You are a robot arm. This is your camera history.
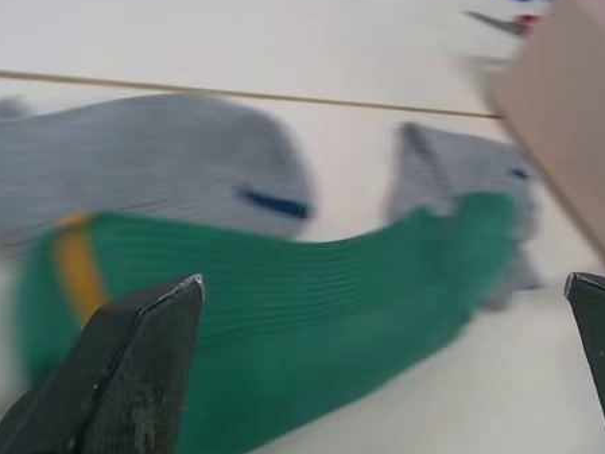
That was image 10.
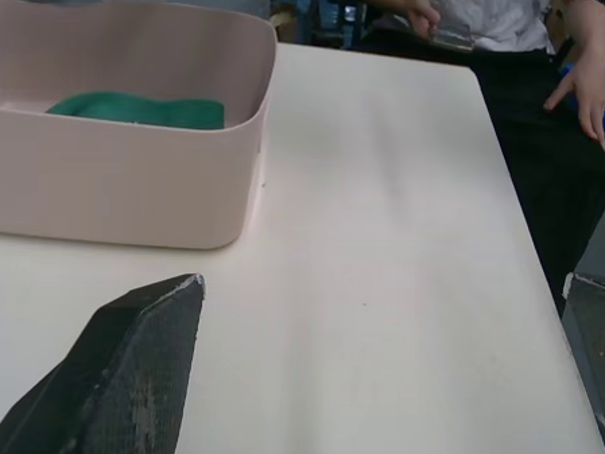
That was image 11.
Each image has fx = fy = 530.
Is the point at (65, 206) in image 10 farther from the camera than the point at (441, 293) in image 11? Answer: No
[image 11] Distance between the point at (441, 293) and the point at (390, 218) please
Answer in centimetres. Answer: About 7.8 cm
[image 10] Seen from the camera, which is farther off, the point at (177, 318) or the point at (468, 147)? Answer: The point at (468, 147)
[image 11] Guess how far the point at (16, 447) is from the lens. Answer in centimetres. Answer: About 5.8 cm
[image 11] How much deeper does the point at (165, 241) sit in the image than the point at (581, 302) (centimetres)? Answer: About 25.0 cm
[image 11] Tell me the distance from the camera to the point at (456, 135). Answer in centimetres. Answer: About 48.8 cm
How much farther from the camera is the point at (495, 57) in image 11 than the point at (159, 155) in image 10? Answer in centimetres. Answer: 81.6 cm
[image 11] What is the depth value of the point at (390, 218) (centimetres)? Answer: About 39.3 cm
